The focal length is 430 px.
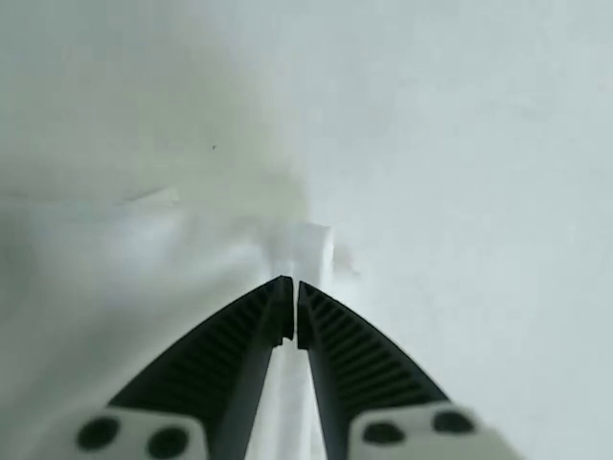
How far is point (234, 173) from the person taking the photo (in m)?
0.159

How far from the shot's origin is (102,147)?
15.6cm

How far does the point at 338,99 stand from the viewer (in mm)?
151

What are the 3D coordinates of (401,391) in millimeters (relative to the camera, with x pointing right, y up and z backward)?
(17, -33, -88)

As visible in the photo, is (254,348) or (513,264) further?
(513,264)

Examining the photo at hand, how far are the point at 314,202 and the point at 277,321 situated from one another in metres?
0.054

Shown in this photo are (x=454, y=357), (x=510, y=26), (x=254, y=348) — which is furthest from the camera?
(x=454, y=357)

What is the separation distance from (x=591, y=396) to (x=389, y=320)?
9.3 centimetres

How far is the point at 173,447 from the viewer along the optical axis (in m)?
0.073

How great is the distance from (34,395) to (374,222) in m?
0.154

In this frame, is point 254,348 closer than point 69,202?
Yes

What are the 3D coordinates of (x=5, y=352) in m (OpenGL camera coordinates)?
(-0.125, -0.049, -0.173)

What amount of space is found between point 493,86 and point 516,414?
0.135 m

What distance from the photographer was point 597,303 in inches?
6.72

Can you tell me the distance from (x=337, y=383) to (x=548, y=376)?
0.429ft

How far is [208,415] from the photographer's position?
8.2cm

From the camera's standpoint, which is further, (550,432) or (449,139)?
(550,432)

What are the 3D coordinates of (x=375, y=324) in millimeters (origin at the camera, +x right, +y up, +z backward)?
(24, -38, -174)

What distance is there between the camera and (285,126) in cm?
15.4

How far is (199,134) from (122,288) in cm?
6.8

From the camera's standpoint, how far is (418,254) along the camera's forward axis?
166mm

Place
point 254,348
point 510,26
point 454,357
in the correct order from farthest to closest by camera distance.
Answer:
point 454,357
point 510,26
point 254,348

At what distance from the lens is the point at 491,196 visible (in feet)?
0.525
